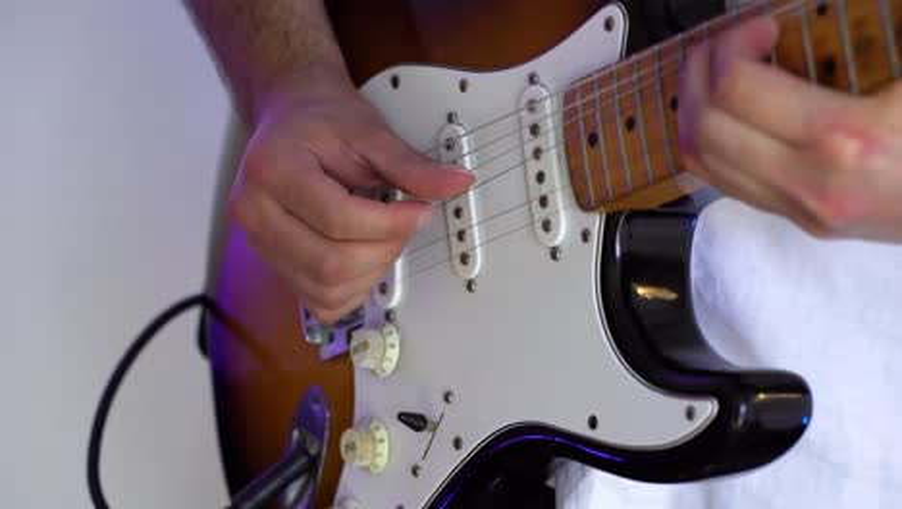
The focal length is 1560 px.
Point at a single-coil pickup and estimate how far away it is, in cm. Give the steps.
Location: (542, 164)
Edges: (534, 85), (552, 245)
Size in pixels = √((552 - 534)² + (245 - 85)²) = 161 px
Real size ≈ 7.6 cm
Distance from the camera = focal length × real size / size in pixels = 1560 × 7.6 / 161 = 73.6 cm
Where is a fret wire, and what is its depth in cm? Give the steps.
Location: (663, 116)
Edges: (656, 51), (671, 174)
Size in pixels = √((671 - 656)² + (174 - 51)²) = 124 px
Real size ≈ 5.3 cm
Distance from the camera = focal length × real size / size in pixels = 1560 × 5.3 / 124 = 66.7 cm
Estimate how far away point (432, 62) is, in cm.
81.1
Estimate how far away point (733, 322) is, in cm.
72.4
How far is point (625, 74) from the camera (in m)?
0.682
